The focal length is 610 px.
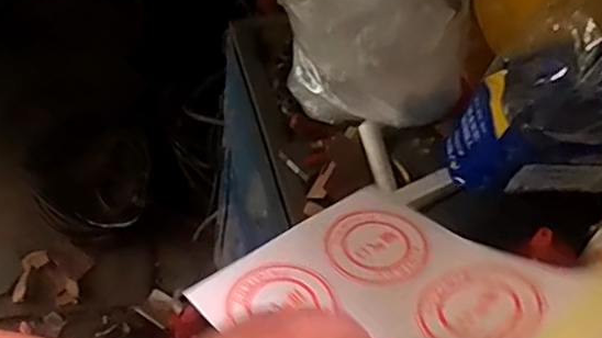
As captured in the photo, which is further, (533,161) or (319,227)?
(533,161)

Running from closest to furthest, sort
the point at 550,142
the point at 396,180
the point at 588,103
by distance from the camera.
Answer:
the point at 588,103, the point at 550,142, the point at 396,180

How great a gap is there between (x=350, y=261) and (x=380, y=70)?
0.27 metres

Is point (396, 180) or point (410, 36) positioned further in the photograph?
point (396, 180)

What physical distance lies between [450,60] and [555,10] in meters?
0.12

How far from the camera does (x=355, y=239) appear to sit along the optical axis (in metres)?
0.53

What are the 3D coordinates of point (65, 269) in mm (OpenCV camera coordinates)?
(-671, 286, 1663)

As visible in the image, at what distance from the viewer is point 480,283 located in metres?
0.47

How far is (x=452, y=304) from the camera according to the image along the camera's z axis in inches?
18.47

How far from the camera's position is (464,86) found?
0.74m

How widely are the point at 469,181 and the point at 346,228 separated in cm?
22.3

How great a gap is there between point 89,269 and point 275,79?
1.01 meters

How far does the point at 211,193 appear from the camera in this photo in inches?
68.56

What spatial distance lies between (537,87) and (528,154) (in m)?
0.07

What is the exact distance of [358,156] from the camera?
77.3cm

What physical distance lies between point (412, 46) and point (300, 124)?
232 millimetres

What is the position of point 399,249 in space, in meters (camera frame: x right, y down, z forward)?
(0.082, 0.070, 0.525)

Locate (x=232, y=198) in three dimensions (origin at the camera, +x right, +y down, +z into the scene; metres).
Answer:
(-0.150, 0.064, 1.302)

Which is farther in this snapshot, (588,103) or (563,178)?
(563,178)

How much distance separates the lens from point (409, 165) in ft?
2.55

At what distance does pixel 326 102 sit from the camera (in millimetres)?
823

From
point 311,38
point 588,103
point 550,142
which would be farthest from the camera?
point 311,38

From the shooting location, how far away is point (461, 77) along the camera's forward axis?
0.73 m
